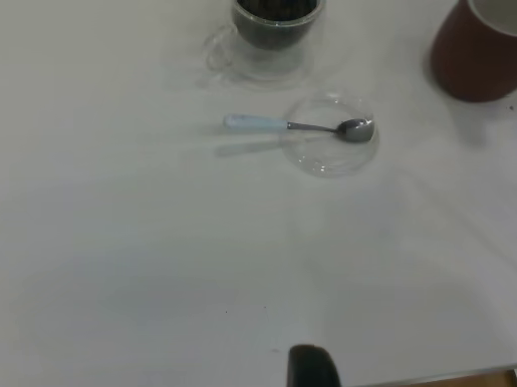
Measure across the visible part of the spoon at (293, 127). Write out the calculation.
Real size ≈ 13.3 cm
Edge pixels: (225, 126), (373, 130)
Size in the image = √((373 - 225)² + (130 - 126)²) = 148 px
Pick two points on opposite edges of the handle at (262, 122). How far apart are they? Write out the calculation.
Real size ≈ 5.7 cm
Edge pixels: (224, 121), (287, 123)
Size in the image = √((287 - 224)² + (123 - 121)²) = 63 px
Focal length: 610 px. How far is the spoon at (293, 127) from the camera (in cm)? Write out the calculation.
Distance = focal length · real size / size in the image = 610 · 13.3 / 148 = 54.8 cm
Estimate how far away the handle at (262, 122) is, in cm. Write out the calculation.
Distance = focal length · real size / size in the image = 610 · 5.7 / 63 = 55.2 cm
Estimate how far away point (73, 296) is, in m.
0.48
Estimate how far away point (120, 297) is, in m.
0.49
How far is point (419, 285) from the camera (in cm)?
49.9
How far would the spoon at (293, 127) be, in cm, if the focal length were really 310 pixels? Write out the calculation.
Distance = focal length · real size / size in the image = 310 · 13.3 / 148 = 27.9 cm
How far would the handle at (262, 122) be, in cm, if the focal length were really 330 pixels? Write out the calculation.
Distance = focal length · real size / size in the image = 330 · 5.7 / 63 = 29.9 cm
